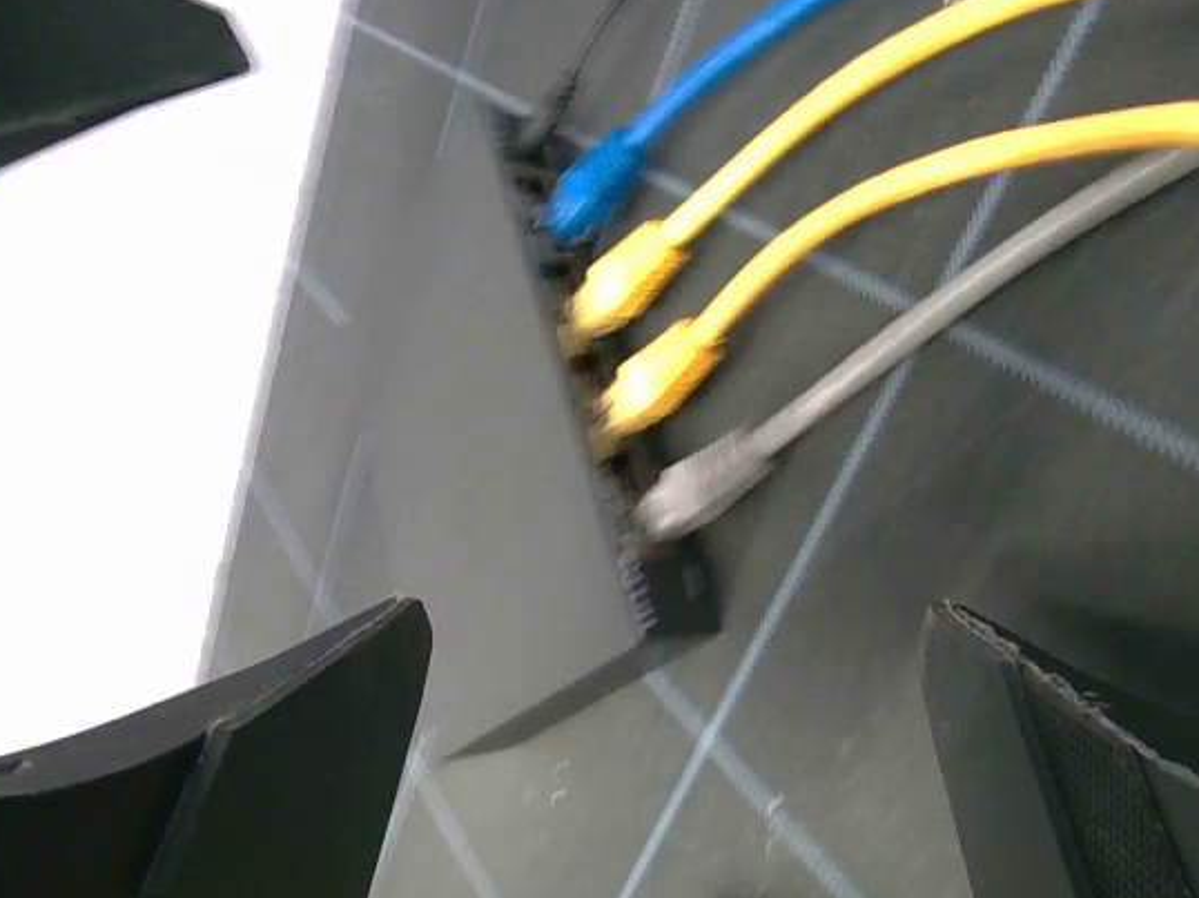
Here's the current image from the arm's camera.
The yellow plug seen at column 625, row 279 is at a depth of 21 centimeters.
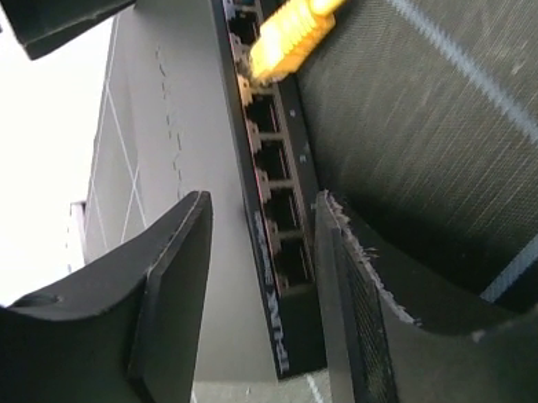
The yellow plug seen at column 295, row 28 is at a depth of 14 centimeters.
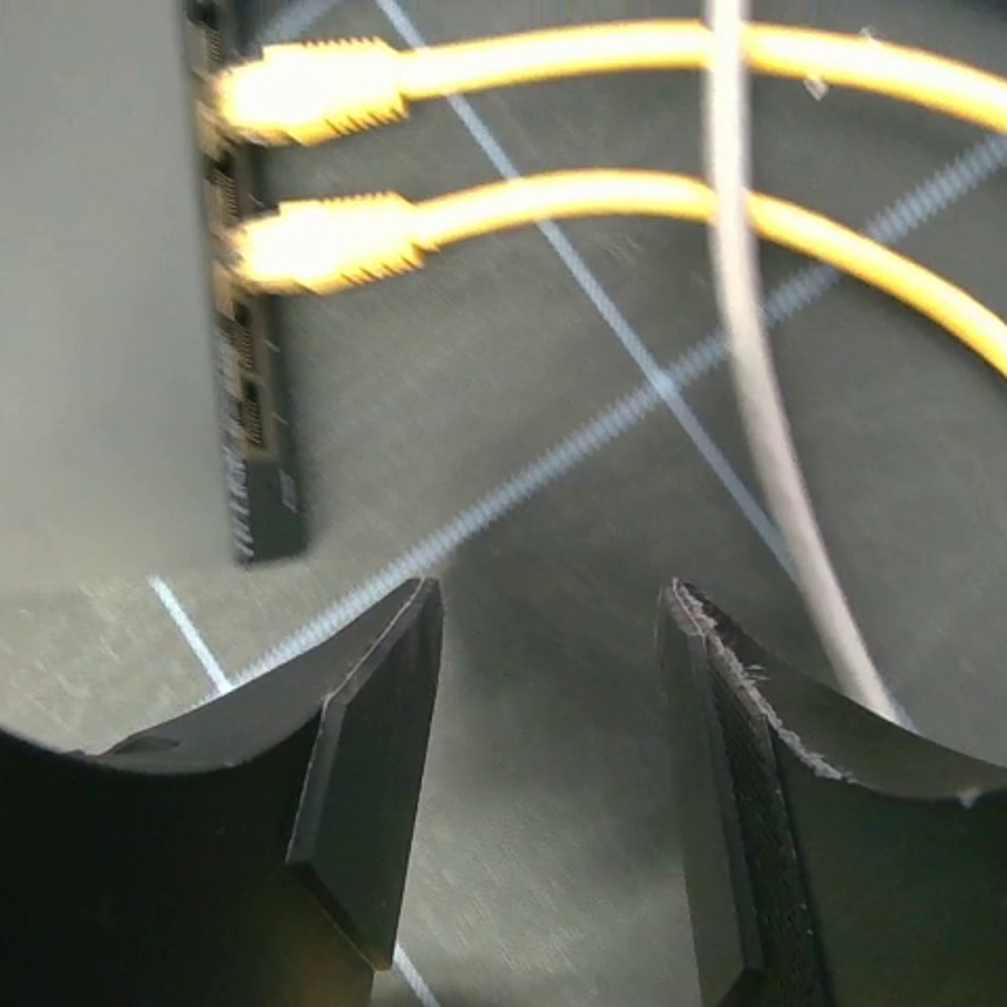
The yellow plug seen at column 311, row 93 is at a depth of 15 centimeters.
